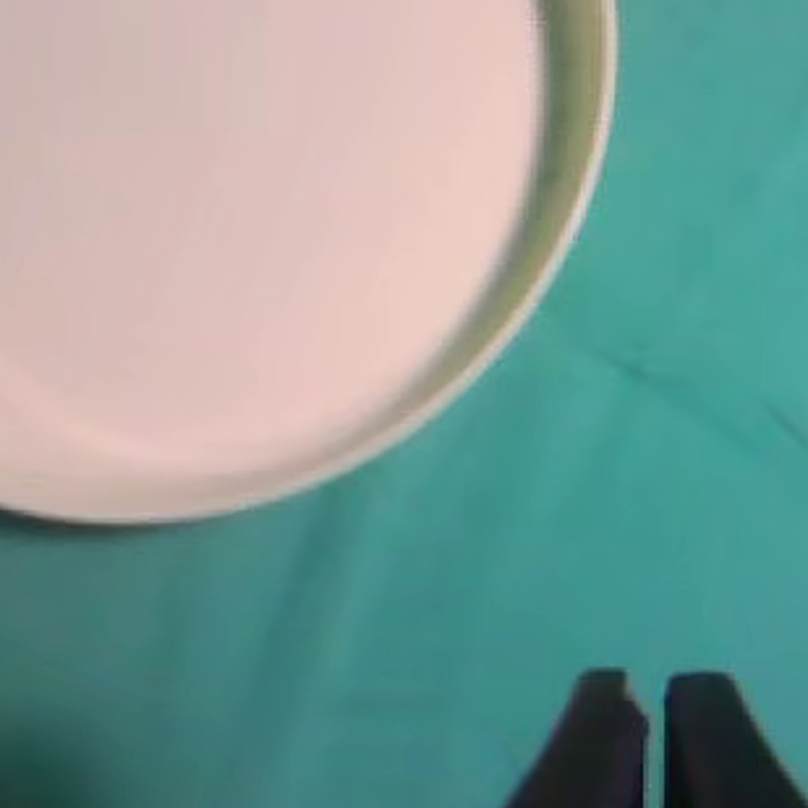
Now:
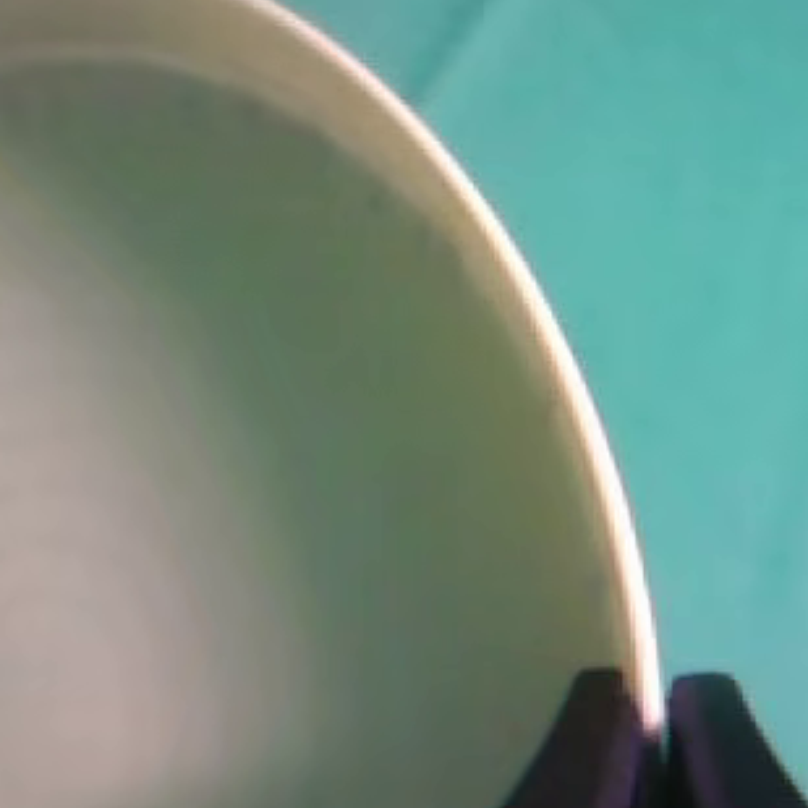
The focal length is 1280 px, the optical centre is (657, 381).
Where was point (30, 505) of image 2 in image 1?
out of view
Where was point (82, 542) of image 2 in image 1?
out of view
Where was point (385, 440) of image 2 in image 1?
out of view
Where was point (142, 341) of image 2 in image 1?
out of view
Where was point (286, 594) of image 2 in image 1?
out of view
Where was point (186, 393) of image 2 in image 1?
out of view
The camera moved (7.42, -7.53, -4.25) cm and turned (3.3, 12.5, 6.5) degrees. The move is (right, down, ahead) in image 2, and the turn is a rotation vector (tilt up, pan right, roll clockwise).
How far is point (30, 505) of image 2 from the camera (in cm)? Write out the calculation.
In image 1: out of view, so can't triangulate
Estimated depth ≈ 14.1 cm
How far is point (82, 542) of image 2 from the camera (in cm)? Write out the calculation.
In image 1: out of view, so can't triangulate
Estimated depth ≈ 14.0 cm
